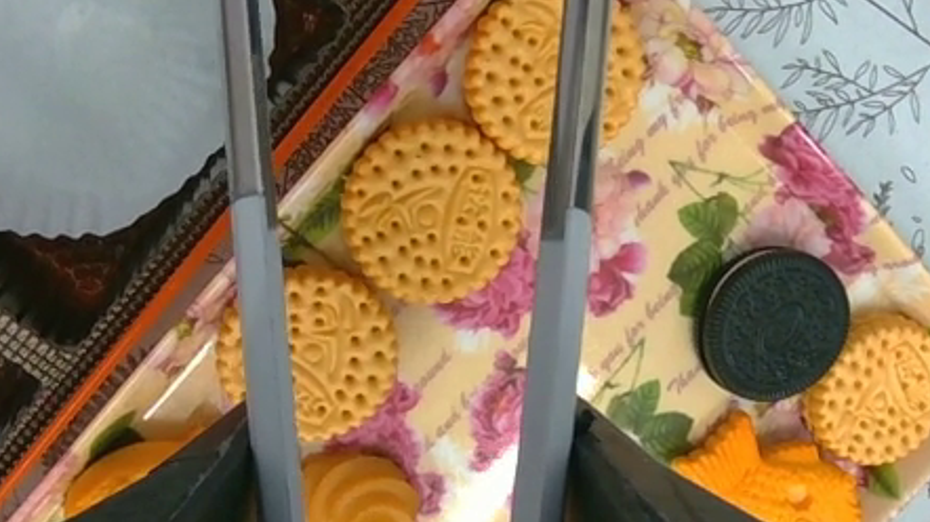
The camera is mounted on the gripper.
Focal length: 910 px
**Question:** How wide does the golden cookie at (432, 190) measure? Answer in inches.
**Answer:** 1.9in

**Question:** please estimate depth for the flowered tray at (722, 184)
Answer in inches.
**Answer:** 10.4in

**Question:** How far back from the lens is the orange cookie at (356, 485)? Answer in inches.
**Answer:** 10.1in

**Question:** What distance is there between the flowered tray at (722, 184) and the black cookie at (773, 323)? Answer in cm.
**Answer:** 4.3cm

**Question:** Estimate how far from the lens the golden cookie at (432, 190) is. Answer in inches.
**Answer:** 9.3in

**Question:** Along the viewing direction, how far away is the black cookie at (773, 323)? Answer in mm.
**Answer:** 264mm

